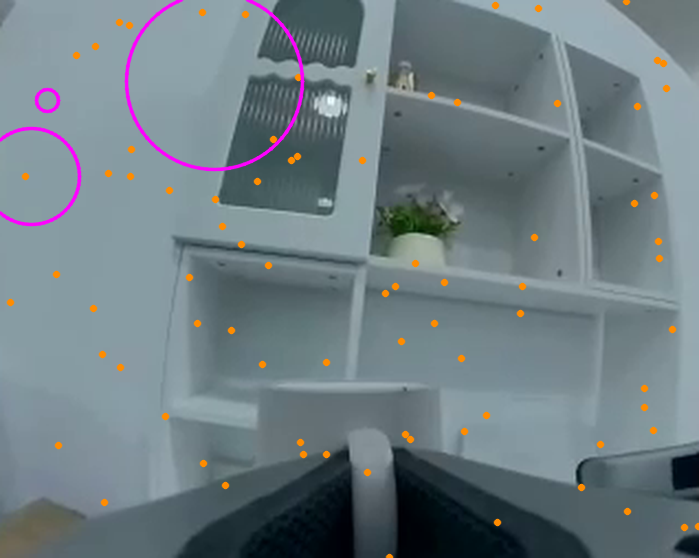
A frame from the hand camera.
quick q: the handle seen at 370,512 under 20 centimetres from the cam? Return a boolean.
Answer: true
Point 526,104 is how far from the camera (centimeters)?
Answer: I'd estimate 72.7 centimetres.
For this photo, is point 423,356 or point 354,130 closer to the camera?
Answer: Pretty sure it's point 354,130.
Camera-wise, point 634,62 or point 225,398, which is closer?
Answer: I'd say point 225,398.
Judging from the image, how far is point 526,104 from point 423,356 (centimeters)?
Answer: I get 68.8 centimetres.
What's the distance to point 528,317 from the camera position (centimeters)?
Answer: I'd estimate 75.5 centimetres.
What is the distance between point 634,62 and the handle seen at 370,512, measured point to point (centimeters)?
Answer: Roughly 175.4 centimetres.
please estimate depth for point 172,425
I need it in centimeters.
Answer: 44.9 centimetres, roughly.
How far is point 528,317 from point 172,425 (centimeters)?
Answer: Around 78.6 centimetres, point to point.
